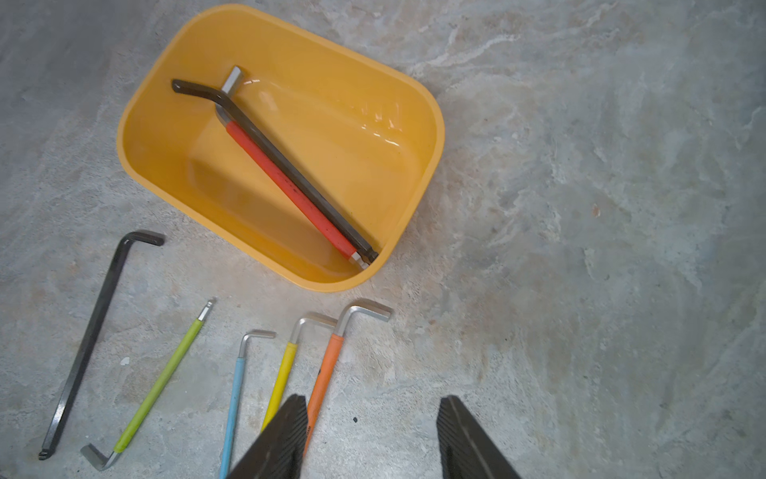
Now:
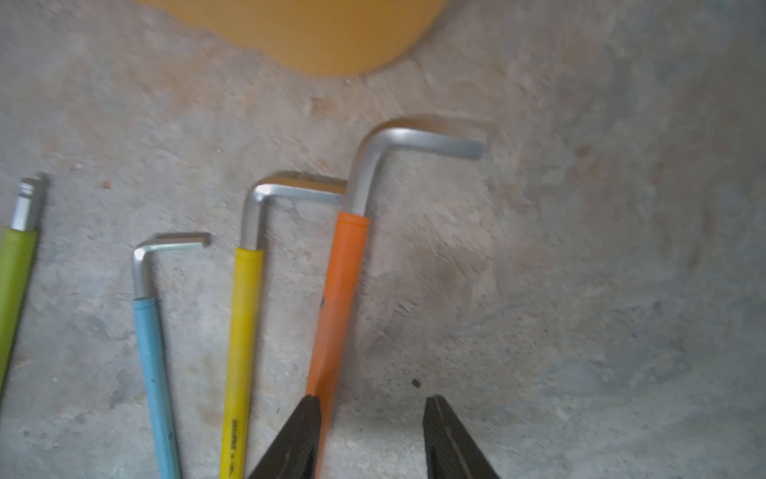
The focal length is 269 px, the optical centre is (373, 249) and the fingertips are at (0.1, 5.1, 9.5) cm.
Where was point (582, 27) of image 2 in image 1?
[431, 276]
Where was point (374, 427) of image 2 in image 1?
[332, 442]
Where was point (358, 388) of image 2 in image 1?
[327, 418]
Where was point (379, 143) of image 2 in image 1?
[351, 309]
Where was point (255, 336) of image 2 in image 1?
[286, 383]
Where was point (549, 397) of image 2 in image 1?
[417, 438]
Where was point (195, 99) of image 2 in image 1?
[283, 279]
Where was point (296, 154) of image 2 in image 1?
[318, 306]
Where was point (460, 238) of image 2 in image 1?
[380, 351]
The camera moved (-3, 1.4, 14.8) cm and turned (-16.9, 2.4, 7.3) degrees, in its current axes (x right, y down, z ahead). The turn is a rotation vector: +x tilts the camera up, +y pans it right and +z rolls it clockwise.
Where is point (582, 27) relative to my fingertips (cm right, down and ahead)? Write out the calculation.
Match in image 1: (431, 276)
Lens distortion: small
Corrected for the turn = (431, 276) rotated by (16.9, -2.4, -7.3) degrees = (418, 189)
Parallax in x = 418 - 582 = -164 px
Pixels from centre = 418 - 373 = 45 px
Depth = (focal length × move right - pixels from centre × move ahead) / parallax = (269 × (-3) - 45 × 14.8) / (-164) = (-807 - 666) / (-164) = -1473 / (-164) = 9.0 cm
Right of the camera ≈ 7.0 cm
Down from the camera ≈ -6.9 cm
From the fingertips = (right, down, depth) - fingertips = (7.0, -6.9, 9.0) - (0.1, 5.1, 9.5) = (6.9, -12.0, -0.5) cm
Between the fingers? no
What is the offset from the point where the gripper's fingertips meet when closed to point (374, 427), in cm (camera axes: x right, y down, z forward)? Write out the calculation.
Match in image 1: (332, 442)
Lens distortion: small, but non-square pixels can throw off triangulation
Depth ≈ 11.1 cm
Right of the camera ≈ 0.0 cm
Down from the camera ≈ 6.8 cm
From the fingertips = (right, down, depth) - fingertips = (0.0, 6.8, 11.1) - (0.1, 5.1, 9.5) = (-0.1, 1.7, 1.6) cm
Between the fingers? no
